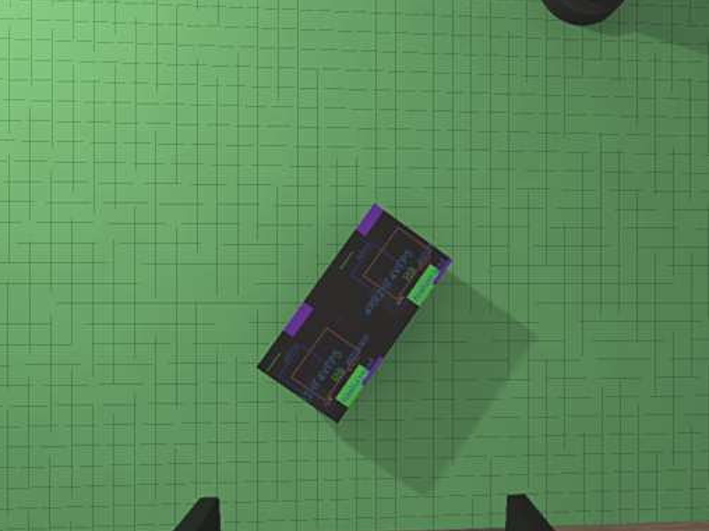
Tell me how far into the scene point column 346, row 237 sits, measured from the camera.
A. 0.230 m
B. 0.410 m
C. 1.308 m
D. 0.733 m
B. 0.410 m
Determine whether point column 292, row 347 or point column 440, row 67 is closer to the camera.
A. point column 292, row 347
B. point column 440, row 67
A. point column 292, row 347
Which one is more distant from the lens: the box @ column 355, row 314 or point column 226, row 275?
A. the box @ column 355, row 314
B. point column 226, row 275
B. point column 226, row 275
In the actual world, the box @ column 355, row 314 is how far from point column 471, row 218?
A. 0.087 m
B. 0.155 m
B. 0.155 m
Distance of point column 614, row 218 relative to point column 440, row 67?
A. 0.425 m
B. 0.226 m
B. 0.226 m
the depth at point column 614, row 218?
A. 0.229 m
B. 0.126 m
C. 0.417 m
C. 0.417 m
